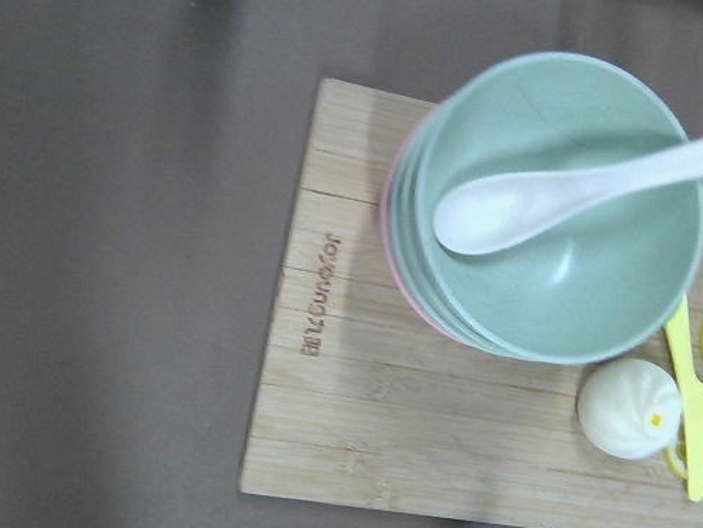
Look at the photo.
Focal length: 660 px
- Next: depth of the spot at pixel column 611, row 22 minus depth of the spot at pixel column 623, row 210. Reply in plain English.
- Roughly 8.6 centimetres farther from the camera.
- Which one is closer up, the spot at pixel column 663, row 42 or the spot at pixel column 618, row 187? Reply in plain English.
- The spot at pixel column 618, row 187, I think.
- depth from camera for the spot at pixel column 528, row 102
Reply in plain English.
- 31.6 centimetres or so.
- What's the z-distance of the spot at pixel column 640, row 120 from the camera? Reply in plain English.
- 31.3 centimetres from the camera.
